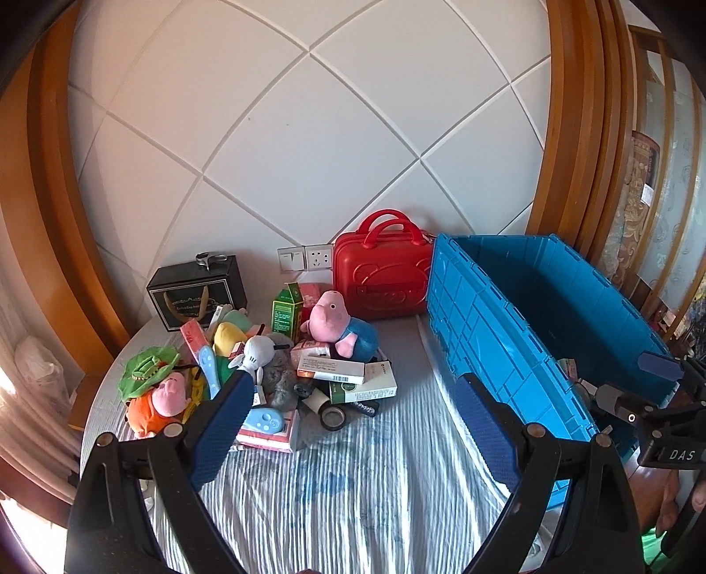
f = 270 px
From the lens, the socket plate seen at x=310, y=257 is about 0.791 meters away.
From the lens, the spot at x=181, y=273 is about 0.671 meters away.
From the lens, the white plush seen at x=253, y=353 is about 0.507 meters away.
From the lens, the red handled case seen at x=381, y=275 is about 0.679 meters away.
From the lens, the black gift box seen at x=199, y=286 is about 0.655 meters away.
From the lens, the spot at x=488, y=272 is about 0.649 meters away.
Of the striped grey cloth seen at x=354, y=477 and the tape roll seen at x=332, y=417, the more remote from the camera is the tape roll.
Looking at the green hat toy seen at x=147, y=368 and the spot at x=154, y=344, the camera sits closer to the green hat toy seen at x=147, y=368.
